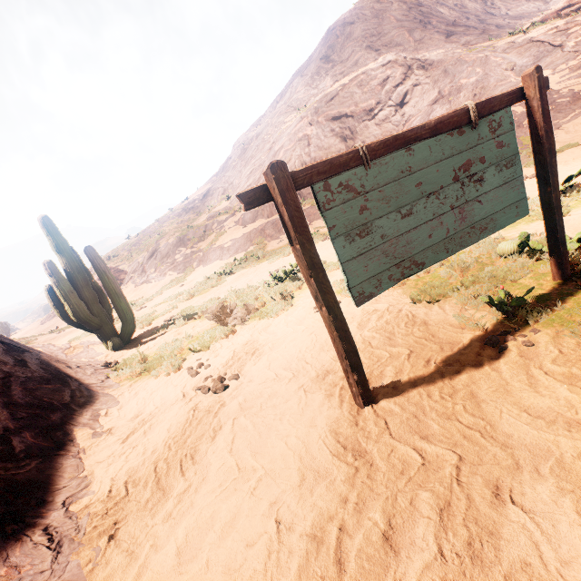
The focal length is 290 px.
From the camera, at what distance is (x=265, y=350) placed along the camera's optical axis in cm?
456

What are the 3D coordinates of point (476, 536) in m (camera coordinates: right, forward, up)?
(0.97, 1.52, -1.28)

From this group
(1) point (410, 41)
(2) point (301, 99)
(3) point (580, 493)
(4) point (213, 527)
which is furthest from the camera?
(2) point (301, 99)

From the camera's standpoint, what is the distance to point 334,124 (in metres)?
24.2

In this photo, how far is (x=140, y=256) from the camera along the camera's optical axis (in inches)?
1231

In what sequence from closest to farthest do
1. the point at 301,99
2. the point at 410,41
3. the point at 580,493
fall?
1. the point at 580,493
2. the point at 410,41
3. the point at 301,99

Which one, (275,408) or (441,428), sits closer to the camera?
(441,428)

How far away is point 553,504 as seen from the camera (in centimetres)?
155

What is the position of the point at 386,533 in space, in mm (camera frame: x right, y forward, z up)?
(547, 1658, -1386)

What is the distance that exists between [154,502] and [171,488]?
15cm

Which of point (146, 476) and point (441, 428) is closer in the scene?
point (441, 428)

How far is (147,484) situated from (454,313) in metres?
3.82

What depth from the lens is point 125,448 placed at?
3471 millimetres

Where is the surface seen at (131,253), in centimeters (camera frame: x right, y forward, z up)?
(-1854, 3381, 428)

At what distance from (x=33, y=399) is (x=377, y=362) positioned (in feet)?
15.8

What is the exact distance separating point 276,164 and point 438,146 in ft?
5.41

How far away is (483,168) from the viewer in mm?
2928

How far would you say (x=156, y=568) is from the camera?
76.4 inches

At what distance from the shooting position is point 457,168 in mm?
2824

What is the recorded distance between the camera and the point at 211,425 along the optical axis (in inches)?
122

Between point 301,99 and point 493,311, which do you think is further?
point 301,99

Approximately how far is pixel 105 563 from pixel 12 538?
0.89m

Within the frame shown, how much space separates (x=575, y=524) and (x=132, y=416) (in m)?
4.65
